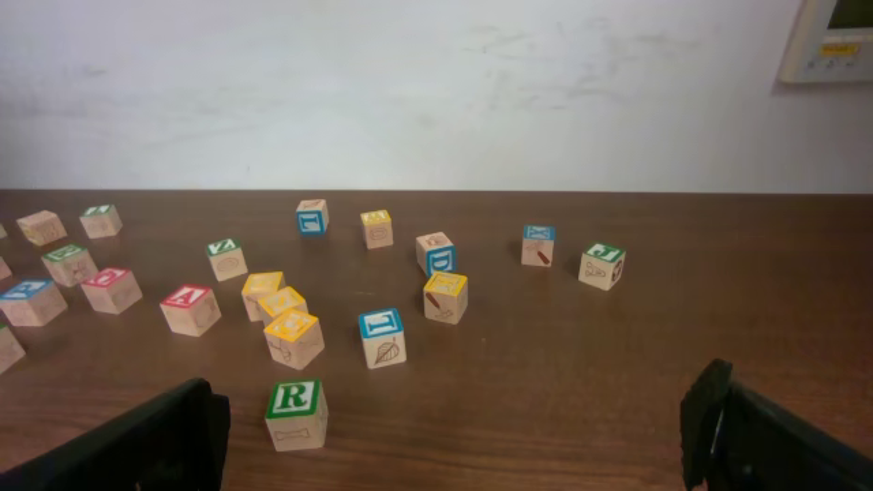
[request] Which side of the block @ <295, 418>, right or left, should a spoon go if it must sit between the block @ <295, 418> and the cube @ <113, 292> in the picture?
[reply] left
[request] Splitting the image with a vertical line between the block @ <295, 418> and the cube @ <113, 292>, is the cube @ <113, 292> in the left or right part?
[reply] left
